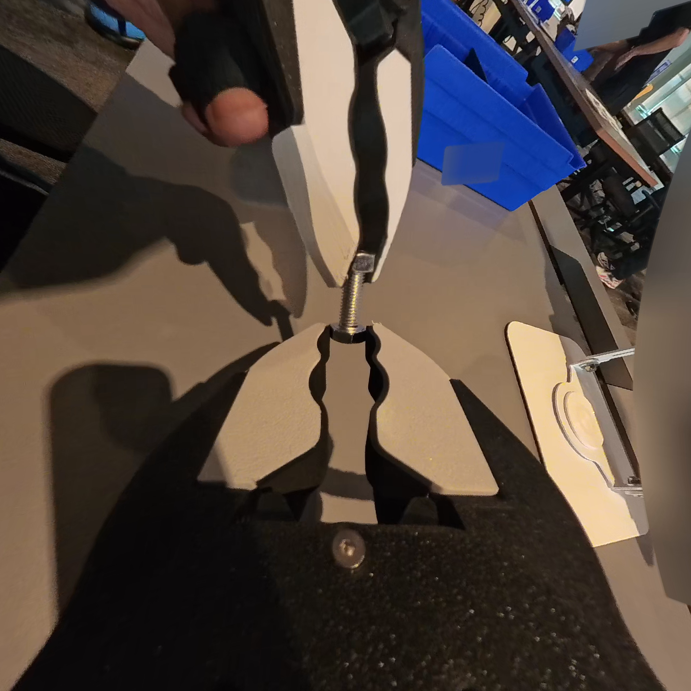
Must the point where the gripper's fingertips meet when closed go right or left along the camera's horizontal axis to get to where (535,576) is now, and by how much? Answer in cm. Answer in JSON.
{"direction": "right", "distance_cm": 3.2}

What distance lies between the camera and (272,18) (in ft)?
0.251

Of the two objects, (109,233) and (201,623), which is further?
(109,233)

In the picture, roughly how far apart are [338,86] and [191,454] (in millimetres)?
120

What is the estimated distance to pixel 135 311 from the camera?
161mm

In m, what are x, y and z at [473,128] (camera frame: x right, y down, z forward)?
(0.157, -0.266, 0.356)

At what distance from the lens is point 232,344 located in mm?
180

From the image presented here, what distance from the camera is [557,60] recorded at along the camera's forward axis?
1.891 m

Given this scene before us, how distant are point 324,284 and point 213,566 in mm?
204

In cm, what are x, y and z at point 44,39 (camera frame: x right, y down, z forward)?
(-110.1, -112.0, 106.0)

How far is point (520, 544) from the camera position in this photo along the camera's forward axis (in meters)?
0.055

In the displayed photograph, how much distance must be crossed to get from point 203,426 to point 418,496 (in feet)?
0.185

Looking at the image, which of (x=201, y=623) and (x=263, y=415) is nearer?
(x=201, y=623)

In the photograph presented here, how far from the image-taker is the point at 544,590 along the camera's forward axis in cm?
4.6

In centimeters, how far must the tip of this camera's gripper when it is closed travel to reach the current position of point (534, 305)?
36.0

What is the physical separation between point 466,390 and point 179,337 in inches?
6.08

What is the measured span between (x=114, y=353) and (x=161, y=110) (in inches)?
7.94

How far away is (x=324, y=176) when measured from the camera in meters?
0.097

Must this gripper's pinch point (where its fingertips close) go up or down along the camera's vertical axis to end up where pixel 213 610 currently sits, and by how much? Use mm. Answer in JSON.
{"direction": "down", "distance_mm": 47}

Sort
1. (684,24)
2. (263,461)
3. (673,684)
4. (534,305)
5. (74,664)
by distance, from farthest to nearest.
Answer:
(684,24) > (534,305) > (673,684) > (263,461) > (74,664)

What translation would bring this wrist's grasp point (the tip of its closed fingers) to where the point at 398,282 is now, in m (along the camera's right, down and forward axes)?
(0.050, -0.052, 0.134)

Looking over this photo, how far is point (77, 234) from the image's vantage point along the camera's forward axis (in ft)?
0.532

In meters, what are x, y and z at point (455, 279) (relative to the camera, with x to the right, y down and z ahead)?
(0.124, -0.074, 0.327)

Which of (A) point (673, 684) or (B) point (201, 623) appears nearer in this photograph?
(B) point (201, 623)

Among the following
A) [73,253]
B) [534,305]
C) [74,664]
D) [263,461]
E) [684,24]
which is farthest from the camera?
[684,24]

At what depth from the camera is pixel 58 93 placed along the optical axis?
9.97 inches

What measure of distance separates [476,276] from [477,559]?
351 mm
